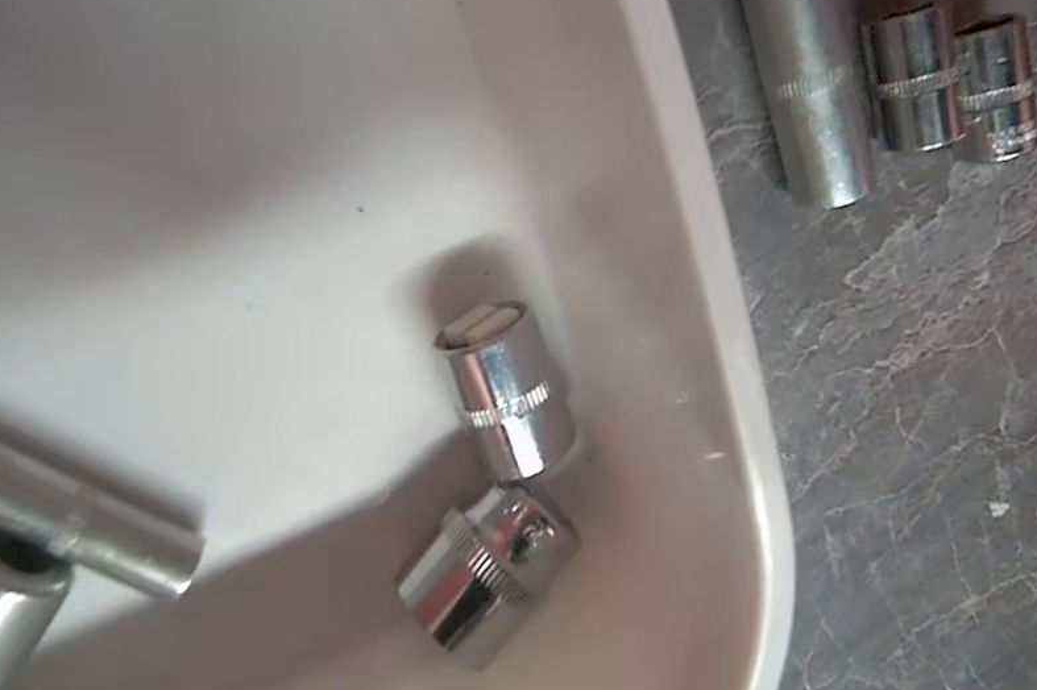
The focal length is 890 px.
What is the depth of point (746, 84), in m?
0.179
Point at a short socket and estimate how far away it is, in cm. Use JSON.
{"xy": [507, 381], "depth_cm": 16.7}
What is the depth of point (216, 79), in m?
0.150
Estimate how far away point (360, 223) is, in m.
0.161
